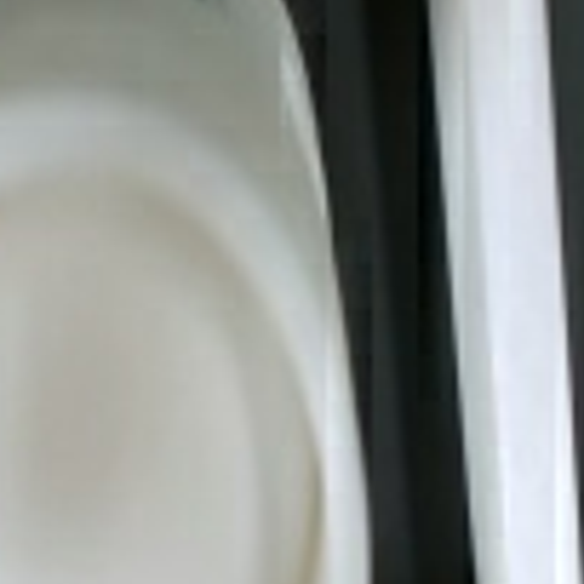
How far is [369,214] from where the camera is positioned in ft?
0.829

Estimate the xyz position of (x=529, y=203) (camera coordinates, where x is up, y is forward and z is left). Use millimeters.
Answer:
(13, 228, -60)

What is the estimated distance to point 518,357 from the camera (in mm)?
234

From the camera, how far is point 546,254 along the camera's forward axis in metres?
0.231

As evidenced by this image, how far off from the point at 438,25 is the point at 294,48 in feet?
0.126

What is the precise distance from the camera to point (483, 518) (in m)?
0.255

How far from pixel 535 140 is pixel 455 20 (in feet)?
0.086

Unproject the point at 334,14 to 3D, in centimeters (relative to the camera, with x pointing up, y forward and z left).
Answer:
(4.2, 24.3, -1.2)

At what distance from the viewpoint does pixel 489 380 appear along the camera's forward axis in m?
0.236

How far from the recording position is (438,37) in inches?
9.49

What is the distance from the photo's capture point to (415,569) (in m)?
0.270

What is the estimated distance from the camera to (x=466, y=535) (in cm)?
27.0

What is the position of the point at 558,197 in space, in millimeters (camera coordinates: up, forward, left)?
(15, 262, -77)

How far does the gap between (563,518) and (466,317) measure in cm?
3.9

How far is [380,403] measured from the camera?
0.856 feet
